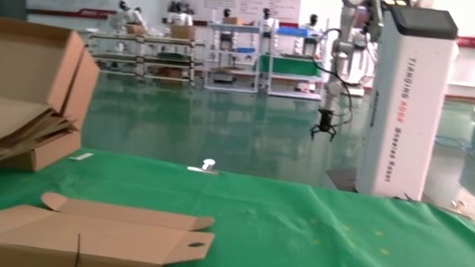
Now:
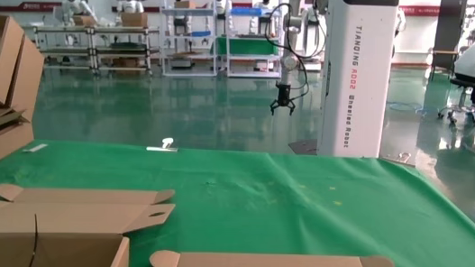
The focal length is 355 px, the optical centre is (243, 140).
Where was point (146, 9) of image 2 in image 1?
[195, 22]
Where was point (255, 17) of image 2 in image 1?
[301, 38]
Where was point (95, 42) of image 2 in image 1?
[144, 51]
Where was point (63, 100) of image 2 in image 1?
[108, 104]
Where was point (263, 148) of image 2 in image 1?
[298, 171]
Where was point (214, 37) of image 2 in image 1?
[258, 54]
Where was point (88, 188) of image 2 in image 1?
[129, 206]
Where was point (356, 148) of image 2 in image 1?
[398, 184]
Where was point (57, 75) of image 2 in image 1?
[104, 79]
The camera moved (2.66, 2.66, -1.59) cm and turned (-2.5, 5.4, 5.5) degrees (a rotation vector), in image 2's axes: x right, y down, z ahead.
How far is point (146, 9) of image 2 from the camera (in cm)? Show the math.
Match in image 1: (195, 22)
Lens distortion: small
Corrected for the turn = (195, 22) rotated by (2.5, -5.4, -5.5) degrees = (147, 9)
Parallax in x = 147 − 146 = 1 px, too small to triangulate
Depth by eye ≈ 607.5 cm
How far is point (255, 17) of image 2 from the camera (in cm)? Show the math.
Match in image 1: (301, 38)
Lens distortion: small
Corrected for the turn = (301, 38) rotated by (2.5, -5.4, -5.5) degrees = (257, 19)
Parallax in x = 257 − 255 = 2 px, too small to triangulate
Depth by eye ≈ 559.9 cm
